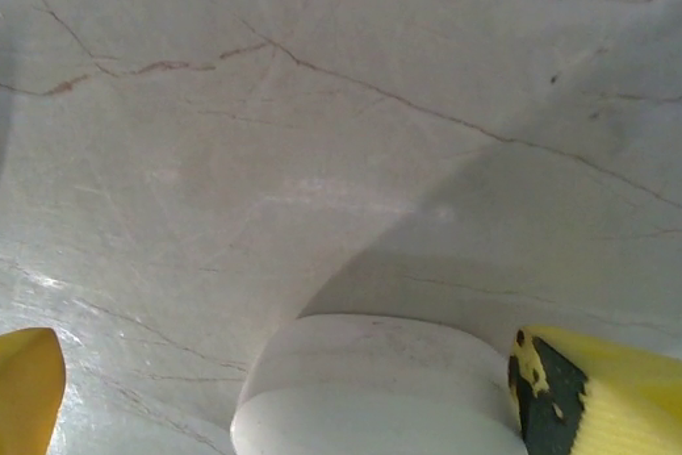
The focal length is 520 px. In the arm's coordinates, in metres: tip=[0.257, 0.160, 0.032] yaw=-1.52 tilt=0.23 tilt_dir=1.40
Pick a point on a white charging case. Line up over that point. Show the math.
White charging case: pixel (388, 395)
Spot straight below the gripper: (307, 277)
Offset right in the picture ~ 0.019 m
Offset up in the picture ~ -0.008 m
Picture right, in the arm's axes = (cos(yaw), sin(yaw)) = (cos(-1.52), sin(-1.52)) = (0.051, -0.999)
Picture up, in the arm's axes = (-sin(yaw), cos(yaw)) = (0.999, 0.051)
Move = offset right * picture right + offset up * picture up = 0.019 * (0.051, -0.999) + (-0.008) * (0.999, 0.051) = (-0.007, -0.019) m
Goal = tip + move = (0.257, 0.160) + (-0.007, -0.019) = (0.250, 0.141) m
Length of the move = sqrt((-0.007)**2 + (-0.019)**2) = 0.02025 m
Lined up before the move (within 0.02 m)? 0.02025 >= 0.02, so no
